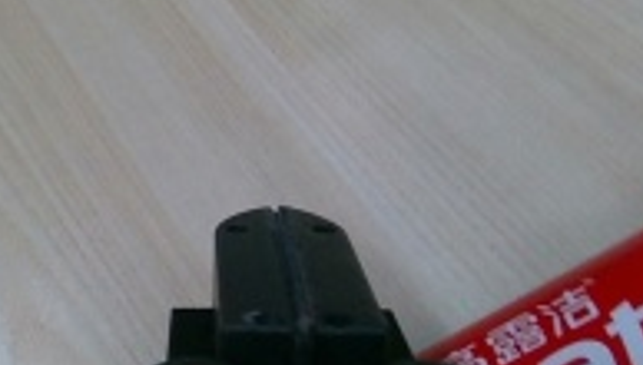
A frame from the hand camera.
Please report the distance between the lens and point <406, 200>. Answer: 0.147 meters
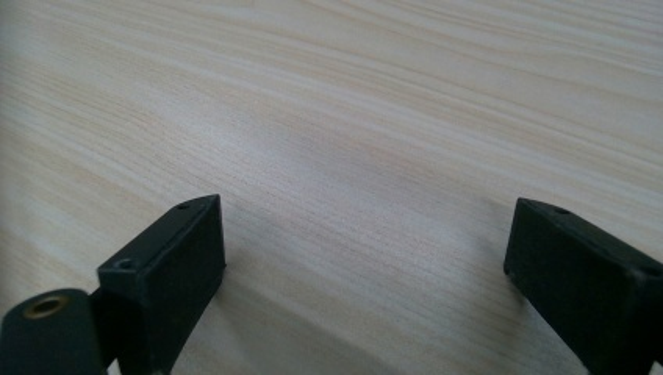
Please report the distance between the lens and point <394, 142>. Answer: 0.124 meters
